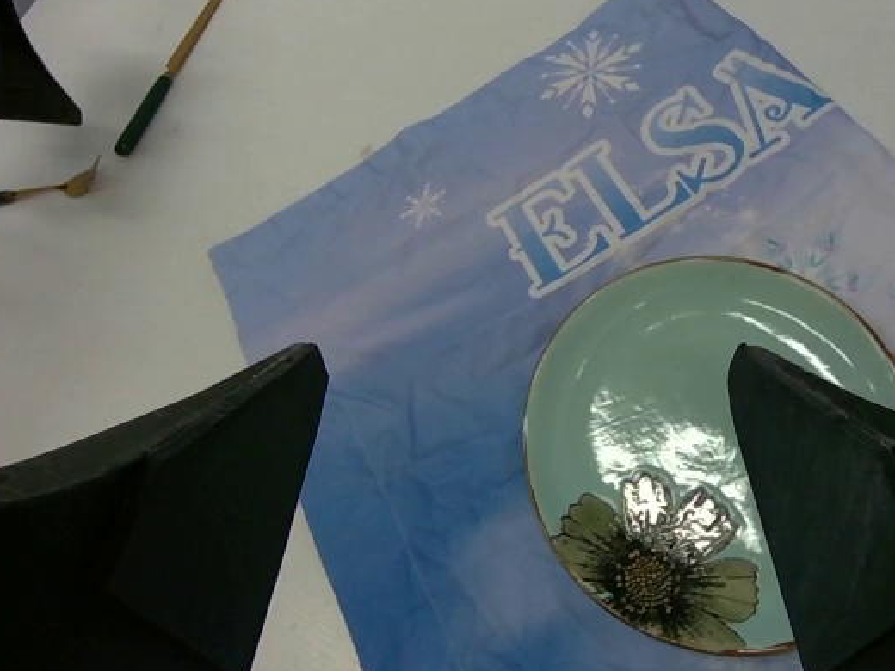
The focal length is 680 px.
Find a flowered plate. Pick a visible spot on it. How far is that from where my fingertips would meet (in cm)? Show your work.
Where the fingertips would meet: at (522, 357), depth ≈ 14.9 cm
Flowered plate: at (718, 420), depth ≈ 35.9 cm
Forward = object depth - fingertip depth = 35.9 - 14.9 = 21.0 cm
Right of the fingertips ≈ 10.4 cm
Down from the fingertips ≈ 6.3 cm
Straight-line distance = √(forward² + right² + down²) = √(21.0² + 10.4² + 6.3²) = 24.3 cm
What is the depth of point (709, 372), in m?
0.371
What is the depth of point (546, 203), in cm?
44.4
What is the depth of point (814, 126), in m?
0.418
